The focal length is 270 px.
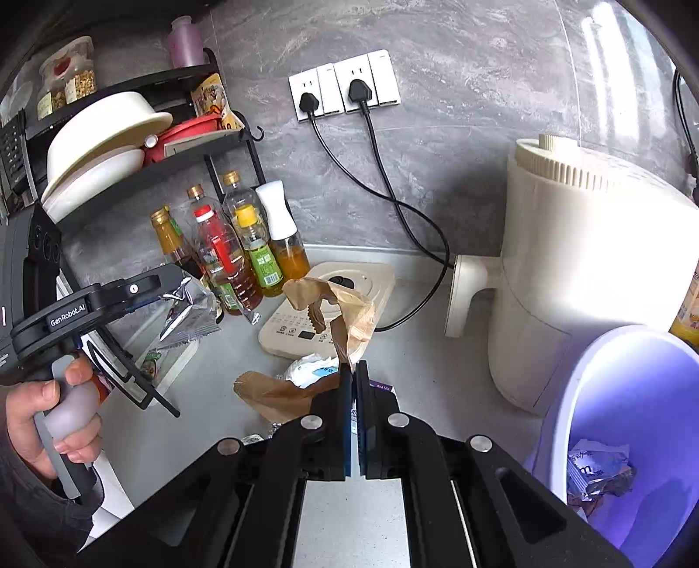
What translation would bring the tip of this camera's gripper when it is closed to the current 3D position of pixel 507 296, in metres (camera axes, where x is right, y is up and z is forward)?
(0.146, 0.039, 0.090)

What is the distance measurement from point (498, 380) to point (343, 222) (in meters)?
0.370

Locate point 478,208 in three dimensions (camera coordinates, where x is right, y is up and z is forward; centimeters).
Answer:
(19.3, 13.6, 35.2)

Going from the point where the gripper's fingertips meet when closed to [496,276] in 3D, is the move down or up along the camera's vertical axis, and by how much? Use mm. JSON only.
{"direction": "up", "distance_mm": 60}

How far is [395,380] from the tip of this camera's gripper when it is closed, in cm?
20.9

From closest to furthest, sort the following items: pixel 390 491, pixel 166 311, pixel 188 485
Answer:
1. pixel 188 485
2. pixel 390 491
3. pixel 166 311

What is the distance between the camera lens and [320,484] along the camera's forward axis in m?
0.231

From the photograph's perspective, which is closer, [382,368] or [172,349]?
[382,368]

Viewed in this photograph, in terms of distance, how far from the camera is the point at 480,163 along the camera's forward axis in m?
0.309

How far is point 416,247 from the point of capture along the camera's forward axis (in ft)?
1.469

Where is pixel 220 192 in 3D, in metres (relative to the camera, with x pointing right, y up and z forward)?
(-0.304, 0.252, 0.548)

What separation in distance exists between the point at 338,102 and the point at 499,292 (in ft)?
1.132

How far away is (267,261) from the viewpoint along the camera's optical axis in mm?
481

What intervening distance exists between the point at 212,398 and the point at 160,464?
0.139 metres

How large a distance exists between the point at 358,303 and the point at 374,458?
0.077 meters

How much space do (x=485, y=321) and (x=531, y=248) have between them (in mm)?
212

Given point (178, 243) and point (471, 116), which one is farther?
point (178, 243)

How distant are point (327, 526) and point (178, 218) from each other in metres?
0.603

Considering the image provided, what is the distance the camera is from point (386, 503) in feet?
0.665

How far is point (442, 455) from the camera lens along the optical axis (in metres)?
0.061

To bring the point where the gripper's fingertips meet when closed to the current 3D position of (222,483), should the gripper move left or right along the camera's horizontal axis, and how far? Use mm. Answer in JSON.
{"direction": "left", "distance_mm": 34}

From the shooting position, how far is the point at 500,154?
0.286m

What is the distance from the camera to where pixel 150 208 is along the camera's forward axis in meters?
0.414

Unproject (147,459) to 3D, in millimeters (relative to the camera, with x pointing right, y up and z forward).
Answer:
(-300, -239, 260)

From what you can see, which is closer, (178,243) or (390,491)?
(390,491)

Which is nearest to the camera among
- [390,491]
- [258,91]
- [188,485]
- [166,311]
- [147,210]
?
[188,485]

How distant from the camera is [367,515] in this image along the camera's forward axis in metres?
0.196
